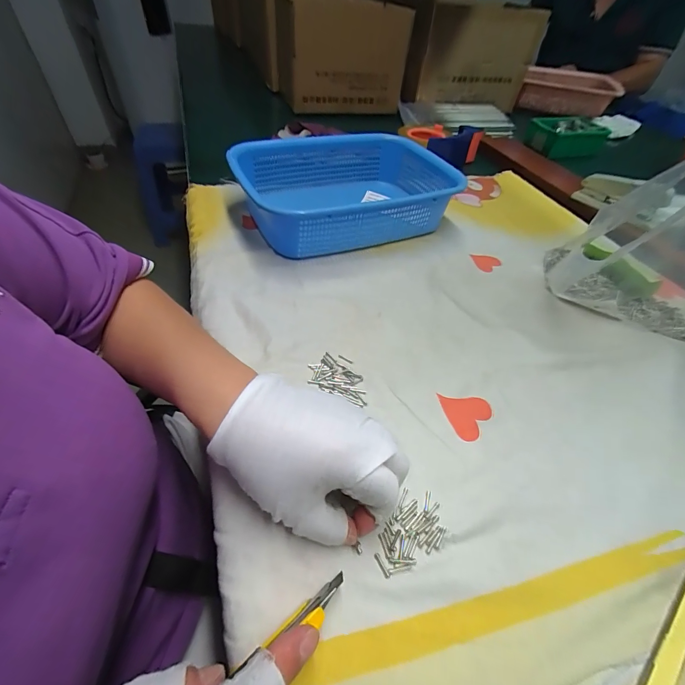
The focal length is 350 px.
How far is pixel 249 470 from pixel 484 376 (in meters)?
0.234

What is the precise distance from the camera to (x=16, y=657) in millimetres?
146

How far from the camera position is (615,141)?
2.960ft

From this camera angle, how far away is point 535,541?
0.235m

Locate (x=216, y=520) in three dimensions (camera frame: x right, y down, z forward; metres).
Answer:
(-0.084, 0.119, 0.231)

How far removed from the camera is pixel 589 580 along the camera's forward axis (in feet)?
0.723

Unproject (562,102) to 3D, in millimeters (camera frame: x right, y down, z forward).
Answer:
(636, -695, 1001)

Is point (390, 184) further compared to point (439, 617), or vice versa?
point (390, 184)

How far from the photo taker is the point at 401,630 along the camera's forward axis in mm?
196

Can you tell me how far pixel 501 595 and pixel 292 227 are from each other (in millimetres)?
380

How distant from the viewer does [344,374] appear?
1.034 ft

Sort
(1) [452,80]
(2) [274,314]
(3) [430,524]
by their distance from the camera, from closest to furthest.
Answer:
1. (3) [430,524]
2. (2) [274,314]
3. (1) [452,80]

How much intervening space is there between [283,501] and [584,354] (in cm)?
33.6

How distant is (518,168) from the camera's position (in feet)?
2.186

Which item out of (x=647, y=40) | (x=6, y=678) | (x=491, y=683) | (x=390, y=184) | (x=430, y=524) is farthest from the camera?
(x=647, y=40)

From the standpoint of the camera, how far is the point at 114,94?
2053 millimetres

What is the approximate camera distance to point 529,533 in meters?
0.238

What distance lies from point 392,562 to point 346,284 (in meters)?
0.276

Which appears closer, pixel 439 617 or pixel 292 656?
pixel 292 656

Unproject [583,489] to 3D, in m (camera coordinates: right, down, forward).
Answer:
(0.184, 0.112, 0.263)

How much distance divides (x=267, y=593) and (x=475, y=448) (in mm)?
181

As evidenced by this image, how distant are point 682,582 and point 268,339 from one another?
350 mm
